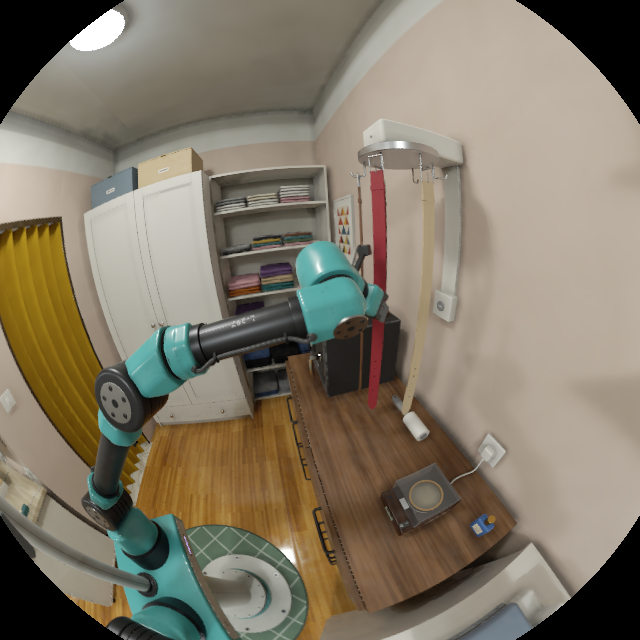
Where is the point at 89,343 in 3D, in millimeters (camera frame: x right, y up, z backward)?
(-1666, -170, -1016)

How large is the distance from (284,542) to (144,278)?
6.217ft

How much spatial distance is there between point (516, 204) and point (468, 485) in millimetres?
756

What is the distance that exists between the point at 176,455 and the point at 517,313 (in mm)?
2276

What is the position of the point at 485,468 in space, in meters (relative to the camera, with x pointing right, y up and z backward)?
(0.515, -0.462, -0.460)

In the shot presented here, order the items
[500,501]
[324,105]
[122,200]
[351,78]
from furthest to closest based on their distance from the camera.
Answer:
[324,105], [122,200], [351,78], [500,501]

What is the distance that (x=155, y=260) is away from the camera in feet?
3.844

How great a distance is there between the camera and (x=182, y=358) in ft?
0.821

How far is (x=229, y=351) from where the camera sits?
275 millimetres

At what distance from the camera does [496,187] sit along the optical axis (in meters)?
0.349

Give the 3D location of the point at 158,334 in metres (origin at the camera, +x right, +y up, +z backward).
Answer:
(-0.220, -0.020, -0.253)

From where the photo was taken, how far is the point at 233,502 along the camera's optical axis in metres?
1.101

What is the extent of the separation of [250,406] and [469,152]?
2145mm

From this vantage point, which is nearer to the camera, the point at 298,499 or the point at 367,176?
the point at 367,176

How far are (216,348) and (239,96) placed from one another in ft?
6.390

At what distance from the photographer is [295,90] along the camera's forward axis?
1072 millimetres

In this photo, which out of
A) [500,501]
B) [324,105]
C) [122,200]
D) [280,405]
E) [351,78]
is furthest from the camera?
[280,405]

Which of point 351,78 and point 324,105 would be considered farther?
point 324,105

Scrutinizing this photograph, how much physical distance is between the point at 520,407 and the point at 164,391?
28.87 inches

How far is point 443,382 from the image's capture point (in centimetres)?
68.6

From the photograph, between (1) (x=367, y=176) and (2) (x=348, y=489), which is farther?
(1) (x=367, y=176)

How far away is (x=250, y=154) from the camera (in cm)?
151.0

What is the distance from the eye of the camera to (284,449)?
5.099ft
